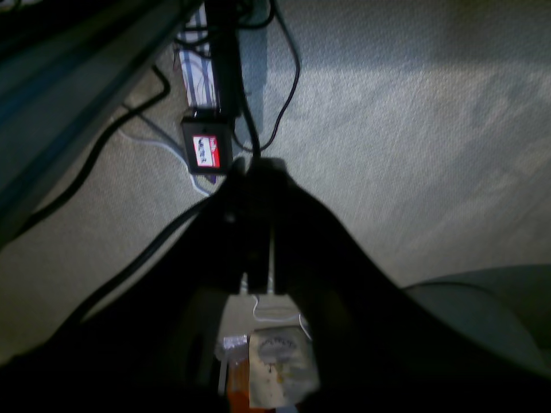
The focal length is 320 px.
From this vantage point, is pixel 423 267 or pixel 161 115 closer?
pixel 161 115

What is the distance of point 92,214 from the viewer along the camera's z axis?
2.809 ft

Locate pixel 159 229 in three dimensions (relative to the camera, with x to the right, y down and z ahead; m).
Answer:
(-0.336, 0.066, 0.896)

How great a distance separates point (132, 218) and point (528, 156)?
3.356 feet

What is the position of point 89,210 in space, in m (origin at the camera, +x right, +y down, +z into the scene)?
(-0.514, 0.012, 0.850)

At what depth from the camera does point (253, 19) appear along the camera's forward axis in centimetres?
56.9

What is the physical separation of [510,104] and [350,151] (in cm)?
34.0

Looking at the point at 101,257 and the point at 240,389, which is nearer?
the point at 101,257

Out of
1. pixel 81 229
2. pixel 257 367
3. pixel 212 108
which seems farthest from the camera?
pixel 257 367

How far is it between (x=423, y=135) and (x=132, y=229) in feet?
2.629

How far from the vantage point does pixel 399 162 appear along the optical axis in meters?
0.774

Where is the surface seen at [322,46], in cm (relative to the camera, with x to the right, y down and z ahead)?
(8.8, -30.3, 60.1)

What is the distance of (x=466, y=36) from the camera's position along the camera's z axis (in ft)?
1.949

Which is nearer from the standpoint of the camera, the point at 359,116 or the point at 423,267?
the point at 359,116

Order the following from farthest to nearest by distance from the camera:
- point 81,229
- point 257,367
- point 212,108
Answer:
point 257,367 → point 81,229 → point 212,108

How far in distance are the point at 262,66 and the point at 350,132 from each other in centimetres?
24.4

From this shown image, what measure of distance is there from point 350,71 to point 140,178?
551mm

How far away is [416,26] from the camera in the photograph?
582mm

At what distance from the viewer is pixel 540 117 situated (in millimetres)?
702

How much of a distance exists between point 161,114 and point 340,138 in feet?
1.320

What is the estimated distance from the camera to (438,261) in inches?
40.60

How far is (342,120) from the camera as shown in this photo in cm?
70.0

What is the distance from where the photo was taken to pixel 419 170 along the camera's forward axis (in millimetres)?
791
